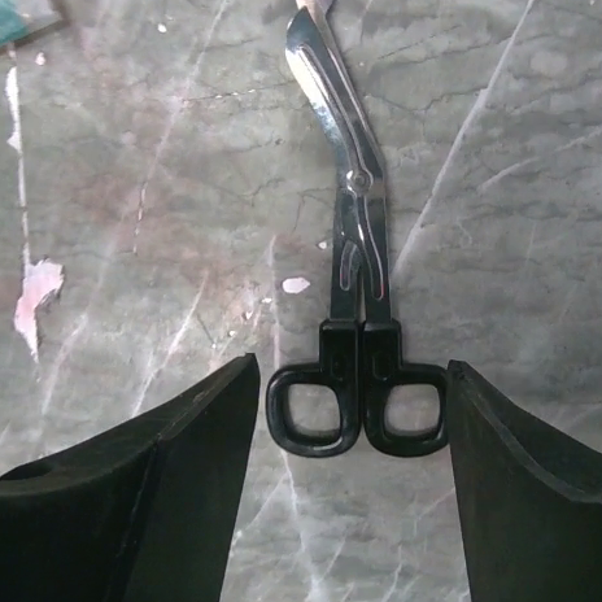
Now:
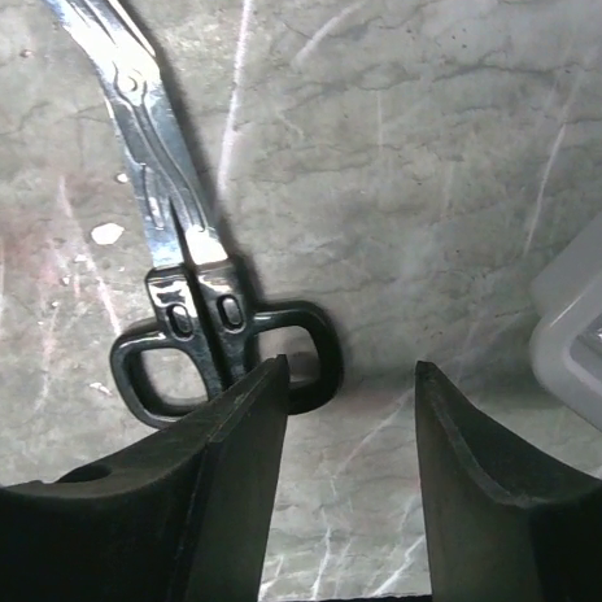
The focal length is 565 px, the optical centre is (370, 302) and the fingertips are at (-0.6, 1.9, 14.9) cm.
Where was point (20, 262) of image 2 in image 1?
[215, 294]
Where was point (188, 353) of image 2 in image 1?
[336, 392]
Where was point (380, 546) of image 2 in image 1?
[440, 587]
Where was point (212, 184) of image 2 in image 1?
[391, 263]
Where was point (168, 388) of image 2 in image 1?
[301, 419]
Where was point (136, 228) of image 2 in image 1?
[321, 286]
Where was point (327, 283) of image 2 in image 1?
[459, 355]
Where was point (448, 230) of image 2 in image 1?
[561, 330]
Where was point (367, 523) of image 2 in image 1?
[435, 564]
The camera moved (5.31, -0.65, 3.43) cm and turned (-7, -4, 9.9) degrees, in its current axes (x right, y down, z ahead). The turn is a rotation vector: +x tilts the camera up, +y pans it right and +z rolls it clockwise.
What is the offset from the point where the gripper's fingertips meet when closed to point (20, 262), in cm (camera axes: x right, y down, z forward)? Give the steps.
Same point in image 1: (215, 294)
Lens distortion: small
Without the rotation = (215, 294) rotated by (7, 4, -9.9) degrees = (251, 249)
Parallax in x = 251 - 20 = 231 px
Pixels from centre = 251 - 370 = -119 px
Depth = (focal length * move right - pixels from centre * move ahead) / parallax = (565 * 5.31 - (-119) * 3.43) / 231 = (3000.15 - (-408.17)) / 231 = 3408.32 / 231 = 14.8 cm
Right of the camera = (x - centre x) * depth / focal length = (20 - 370) * 14.8 / 565 = -9.2 cm
Down from the camera = (y - centre y) * depth / focal length = (262 - 302) * 14.8 / 565 = -1.0 cm
Offset = (right, down, depth) - fingertips = (-9.2, -1.0, 14.8) - (-0.6, 1.9, 14.9) = (-8.6, -2.9, -0.1) cm
Between the fingers? no
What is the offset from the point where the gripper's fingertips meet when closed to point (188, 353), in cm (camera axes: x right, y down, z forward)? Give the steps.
Same point in image 1: (336, 392)
Lens distortion: small
Without the rotation = (336, 392) rotated by (7, 4, -9.9) degrees = (385, 324)
Parallax in x = 385 - 188 = 197 px
Pixels from centre = 385 - 370 = 15 px
Depth = (focal length * move right - pixels from centre * move ahead) / parallax = (565 * 5.31 - 15 * 3.43) / 197 = (3000.15 - 51.45) / 197 = 2948.7 / 197 = 15.0 cm
Right of the camera = (x - centre x) * depth / focal length = (188 - 370) * 15.0 / 565 = -4.8 cm
Down from the camera = (y - centre y) * depth / focal length = (353 - 302) * 15.0 / 565 = 1.4 cm
Offset = (right, down, depth) - fingertips = (-4.8, 1.4, 15.0) - (-0.6, 1.9, 14.9) = (-4.2, -0.5, 0.1) cm
Between the fingers? maybe
